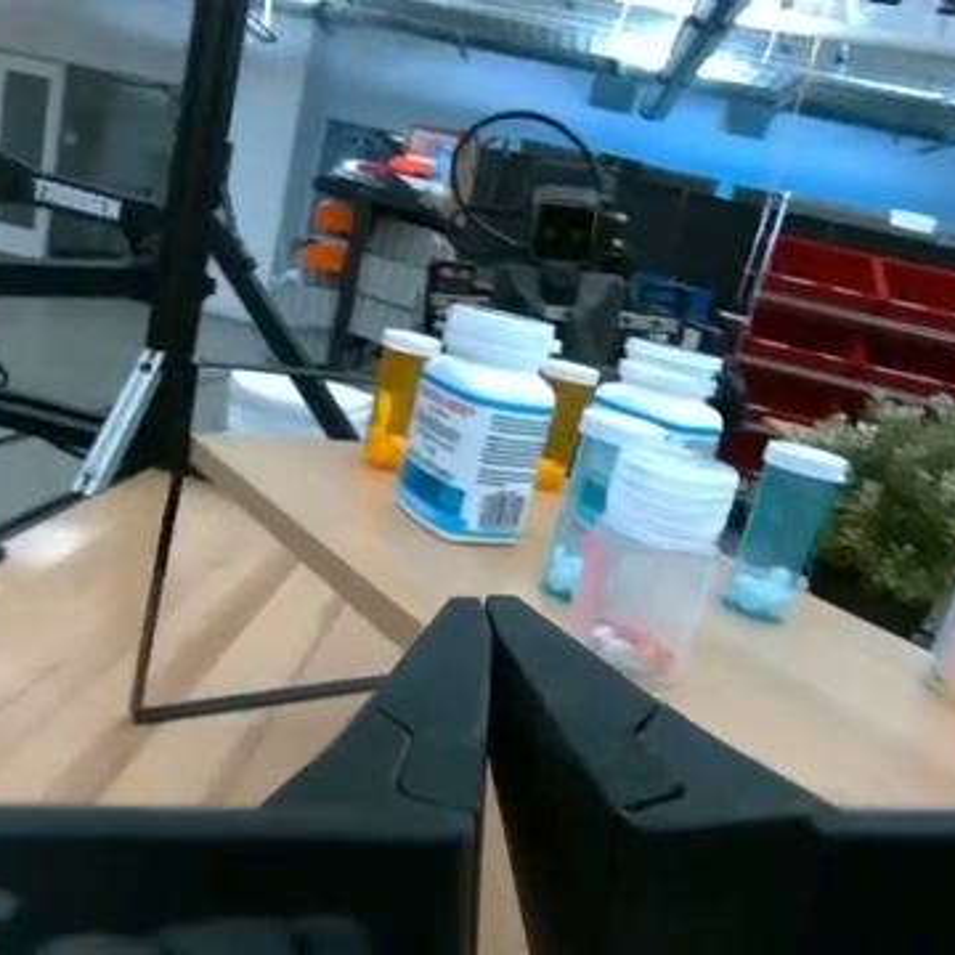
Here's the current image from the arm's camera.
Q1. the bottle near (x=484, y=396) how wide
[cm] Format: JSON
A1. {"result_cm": 5}

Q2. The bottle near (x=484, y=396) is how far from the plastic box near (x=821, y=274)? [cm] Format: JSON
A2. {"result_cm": 417}

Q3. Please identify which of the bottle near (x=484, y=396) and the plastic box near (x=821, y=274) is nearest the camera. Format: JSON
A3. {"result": "bottle"}

